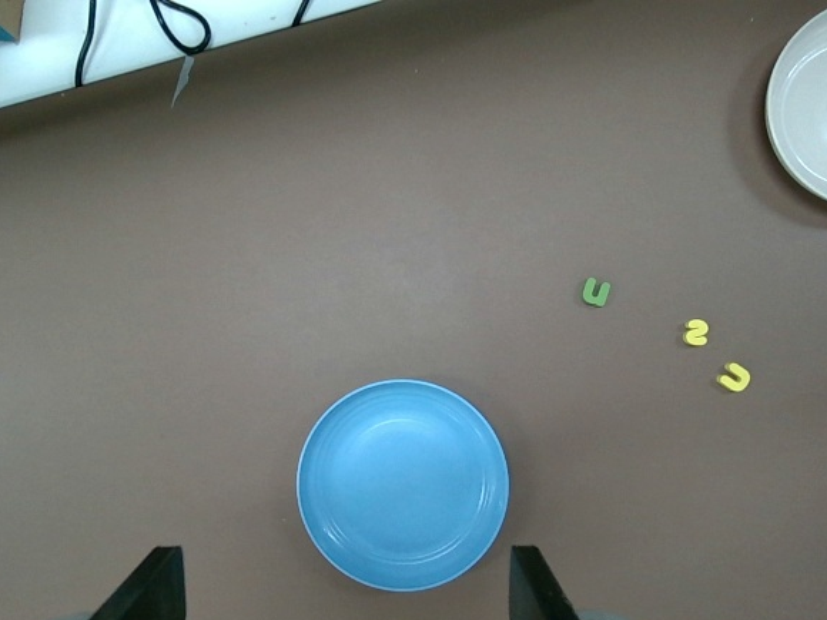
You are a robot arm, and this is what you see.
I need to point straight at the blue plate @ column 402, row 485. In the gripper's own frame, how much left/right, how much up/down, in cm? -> 2.8 right / 10.2 down
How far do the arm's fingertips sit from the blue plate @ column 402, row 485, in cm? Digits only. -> 37.7
